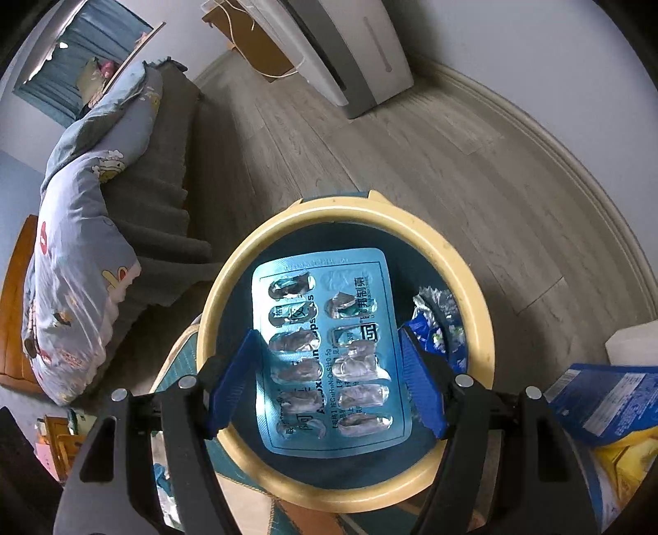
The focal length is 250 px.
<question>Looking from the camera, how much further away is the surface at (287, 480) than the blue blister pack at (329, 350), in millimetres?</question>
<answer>My estimate is 51 millimetres.</answer>
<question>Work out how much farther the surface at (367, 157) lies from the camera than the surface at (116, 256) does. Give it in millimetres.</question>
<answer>Just about 227 millimetres.</answer>
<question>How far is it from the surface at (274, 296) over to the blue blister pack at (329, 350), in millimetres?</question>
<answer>roughly 36 millimetres</answer>
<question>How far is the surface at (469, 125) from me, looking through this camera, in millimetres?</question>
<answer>It's roughly 439 millimetres from the lens.</answer>
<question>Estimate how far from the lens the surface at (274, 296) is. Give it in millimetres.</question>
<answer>Somewhere near 117 millimetres.</answer>
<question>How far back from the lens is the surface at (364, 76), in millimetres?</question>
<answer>It's 493 millimetres away.</answer>
